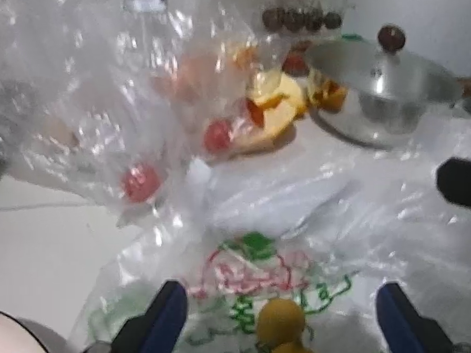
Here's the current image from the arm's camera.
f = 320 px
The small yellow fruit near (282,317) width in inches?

0.9

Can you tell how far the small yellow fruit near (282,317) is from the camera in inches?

6.0

